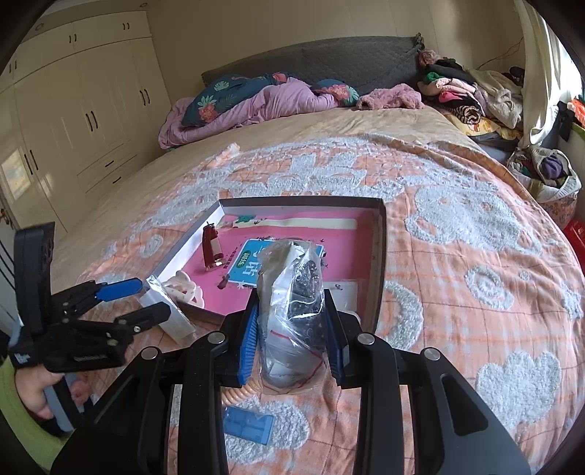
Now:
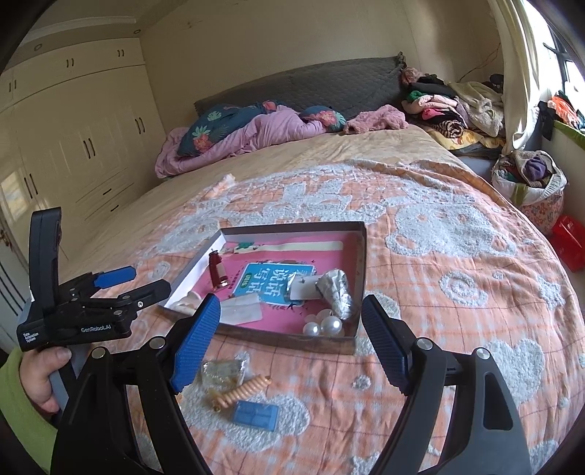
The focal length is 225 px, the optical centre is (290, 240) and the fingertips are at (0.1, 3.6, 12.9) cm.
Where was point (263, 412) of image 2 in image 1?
[256, 424]
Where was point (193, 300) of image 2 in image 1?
[182, 281]
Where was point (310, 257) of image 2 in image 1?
[318, 236]
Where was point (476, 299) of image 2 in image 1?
[502, 301]
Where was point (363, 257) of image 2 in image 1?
[380, 239]
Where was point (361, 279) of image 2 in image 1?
[378, 265]
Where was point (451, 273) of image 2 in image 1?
[477, 267]
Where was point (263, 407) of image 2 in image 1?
[255, 418]
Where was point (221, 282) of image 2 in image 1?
[215, 260]
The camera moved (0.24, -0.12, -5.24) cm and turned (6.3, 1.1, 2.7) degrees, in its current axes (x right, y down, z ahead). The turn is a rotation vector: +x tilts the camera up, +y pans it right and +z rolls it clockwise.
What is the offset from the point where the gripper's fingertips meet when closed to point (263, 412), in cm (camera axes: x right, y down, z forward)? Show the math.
Match in image 1: (256, 424)
Lens distortion: too large to triangulate
Depth by eye: about 17.4 cm
Right of the camera: about -2.6 cm
Down from the camera: about 17.2 cm
From the fingertips = (right, down, depth) - fingertips = (-2.6, 17.2, 17.4) - (0.1, 3.6, 12.9) = (-2.7, 13.6, 4.5) cm
Between the fingers? no
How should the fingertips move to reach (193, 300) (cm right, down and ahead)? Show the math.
Match in image 1: (182, 281)
Lens distortion: small
Corrected for the turn = (182, 281) rotated by (-6.3, -1.1, -2.7) degrees = (176, 313)
Shift in x = 176 - 193 = -17 px
Pixels from centre = 176 - 290 = -114 px
Depth = (focal length * move right - pixels from centre * move ahead) / shift = (225 * 0.24 - (-114) * (-5.24)) / (-17) = (54 - 597.36) / (-17) = -543.36 / (-17) = 32.0 cm
Right of the camera: about -15.0 cm
Down from the camera: about 9.3 cm
From the fingertips = (right, down, depth) - fingertips = (-15.0, 9.3, 32.0) - (0.1, 3.6, 12.9) = (-15.1, 5.7, 19.1) cm
Between the fingers? no
